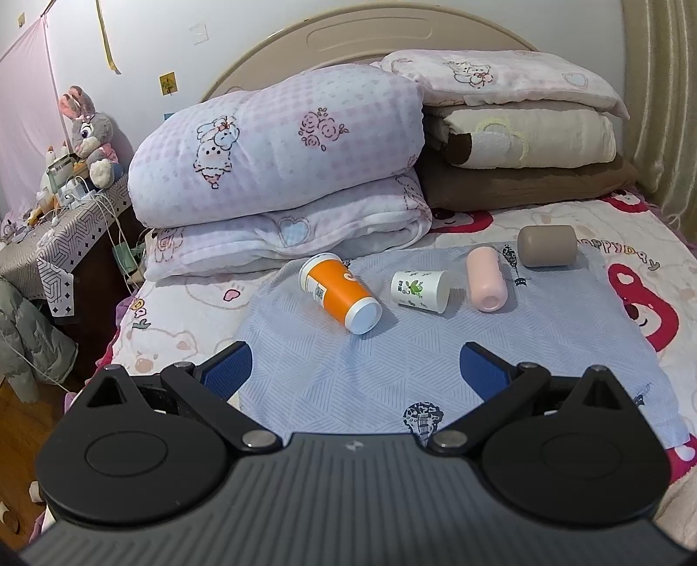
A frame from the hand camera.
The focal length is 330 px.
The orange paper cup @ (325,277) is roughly 2.6 inches across.
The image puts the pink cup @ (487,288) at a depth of 18.0 inches.
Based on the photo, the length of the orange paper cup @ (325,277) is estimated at 6.0 inches.
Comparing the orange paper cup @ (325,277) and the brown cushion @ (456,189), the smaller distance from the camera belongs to the orange paper cup.
